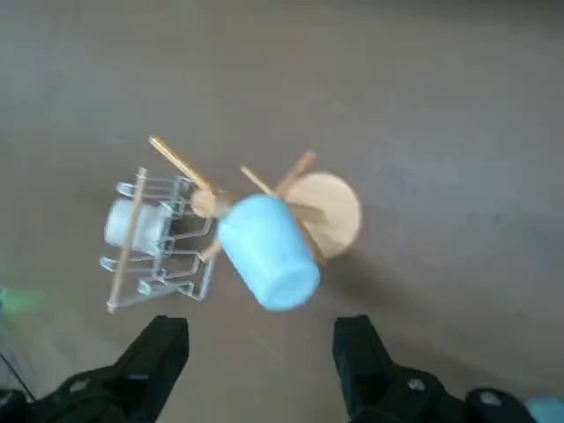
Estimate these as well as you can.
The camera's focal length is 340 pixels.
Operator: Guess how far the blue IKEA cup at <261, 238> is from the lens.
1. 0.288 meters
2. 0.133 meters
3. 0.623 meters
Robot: 1
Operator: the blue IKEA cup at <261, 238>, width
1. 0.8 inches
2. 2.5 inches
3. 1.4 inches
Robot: 2
